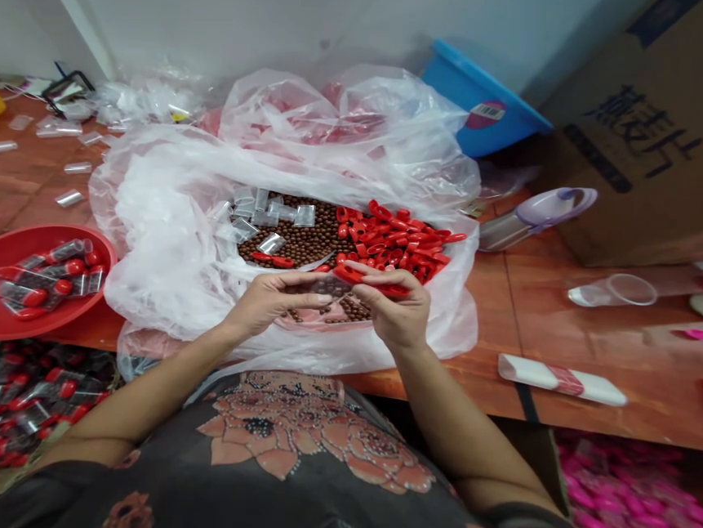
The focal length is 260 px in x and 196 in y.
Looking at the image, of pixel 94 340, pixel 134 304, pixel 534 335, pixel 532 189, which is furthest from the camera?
pixel 532 189

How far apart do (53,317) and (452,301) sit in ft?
2.134

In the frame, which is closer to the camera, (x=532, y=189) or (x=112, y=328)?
(x=112, y=328)

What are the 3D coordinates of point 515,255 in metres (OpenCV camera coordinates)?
(0.310, -0.019, 0.638)

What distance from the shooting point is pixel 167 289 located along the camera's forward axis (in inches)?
11.48

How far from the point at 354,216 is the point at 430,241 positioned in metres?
0.147

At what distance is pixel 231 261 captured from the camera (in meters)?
0.392

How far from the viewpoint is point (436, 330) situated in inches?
17.25

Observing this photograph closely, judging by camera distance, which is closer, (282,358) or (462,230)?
(282,358)

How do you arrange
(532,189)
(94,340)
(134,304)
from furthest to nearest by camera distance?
(532,189) → (94,340) → (134,304)

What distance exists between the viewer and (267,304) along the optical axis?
244 millimetres

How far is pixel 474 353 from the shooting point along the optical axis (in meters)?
0.493

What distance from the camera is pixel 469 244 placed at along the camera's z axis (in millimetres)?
519

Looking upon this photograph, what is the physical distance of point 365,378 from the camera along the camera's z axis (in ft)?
1.357

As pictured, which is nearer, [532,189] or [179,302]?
[179,302]

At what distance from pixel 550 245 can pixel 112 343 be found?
0.881 metres

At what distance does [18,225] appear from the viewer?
14.30 inches

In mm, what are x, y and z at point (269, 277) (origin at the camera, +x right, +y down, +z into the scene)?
(-88, 19, 268)

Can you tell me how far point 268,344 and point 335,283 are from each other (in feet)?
0.544

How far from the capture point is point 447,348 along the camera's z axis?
0.430 metres

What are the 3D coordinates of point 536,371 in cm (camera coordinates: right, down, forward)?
(26.9, 21.9, 48.8)

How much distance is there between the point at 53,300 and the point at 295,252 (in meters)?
0.443

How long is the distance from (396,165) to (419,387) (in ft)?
1.471
